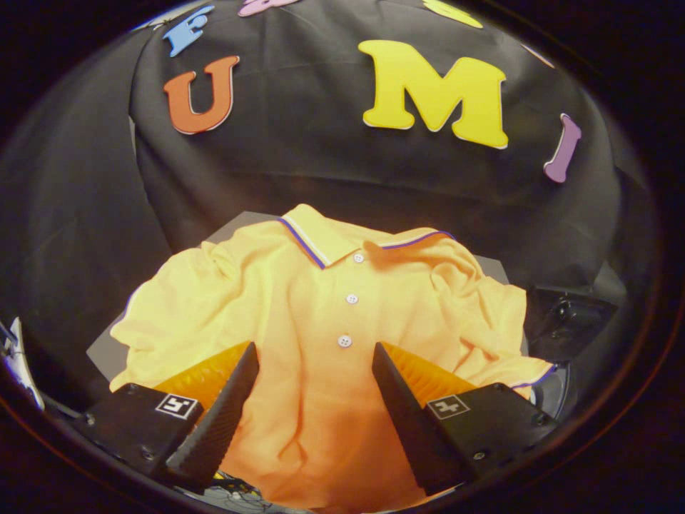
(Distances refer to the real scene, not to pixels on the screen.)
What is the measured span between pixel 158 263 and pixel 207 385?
93.5 cm

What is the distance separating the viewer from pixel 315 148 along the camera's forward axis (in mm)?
522

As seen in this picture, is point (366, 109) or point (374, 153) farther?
point (374, 153)

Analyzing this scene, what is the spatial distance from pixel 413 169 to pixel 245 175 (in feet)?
1.551

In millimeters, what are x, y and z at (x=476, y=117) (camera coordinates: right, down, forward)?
(332, -379, 369)

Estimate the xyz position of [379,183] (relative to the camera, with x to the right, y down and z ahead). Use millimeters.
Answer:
(99, -218, 569)

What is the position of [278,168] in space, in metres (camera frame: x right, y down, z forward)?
(-0.171, -0.281, 0.575)

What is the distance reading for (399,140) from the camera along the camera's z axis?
0.472 meters

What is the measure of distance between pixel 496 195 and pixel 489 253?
0.243 m

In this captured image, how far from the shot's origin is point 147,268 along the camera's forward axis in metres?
0.668

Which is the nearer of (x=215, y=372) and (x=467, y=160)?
(x=215, y=372)

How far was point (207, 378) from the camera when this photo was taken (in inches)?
3.34

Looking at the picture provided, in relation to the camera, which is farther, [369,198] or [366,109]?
[369,198]

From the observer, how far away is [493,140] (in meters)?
0.401

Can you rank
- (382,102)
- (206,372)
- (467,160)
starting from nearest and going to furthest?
(206,372) < (382,102) < (467,160)

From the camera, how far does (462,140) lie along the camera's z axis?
434 millimetres

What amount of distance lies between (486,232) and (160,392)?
778 mm

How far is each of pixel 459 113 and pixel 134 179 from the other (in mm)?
1047

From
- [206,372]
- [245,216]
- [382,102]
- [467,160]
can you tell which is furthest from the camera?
[467,160]

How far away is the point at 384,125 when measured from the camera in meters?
0.447

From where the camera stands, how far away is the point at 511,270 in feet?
2.246

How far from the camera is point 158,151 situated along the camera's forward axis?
20.38 inches

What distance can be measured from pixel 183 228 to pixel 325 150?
629mm
